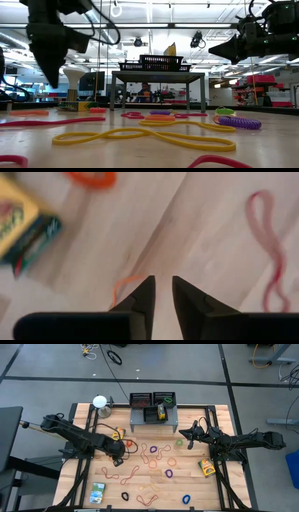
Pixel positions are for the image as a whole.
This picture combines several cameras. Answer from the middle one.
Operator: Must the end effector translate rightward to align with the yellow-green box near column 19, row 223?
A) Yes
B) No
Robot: B
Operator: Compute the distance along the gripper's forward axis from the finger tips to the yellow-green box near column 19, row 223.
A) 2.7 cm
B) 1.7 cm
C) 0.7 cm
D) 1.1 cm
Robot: A
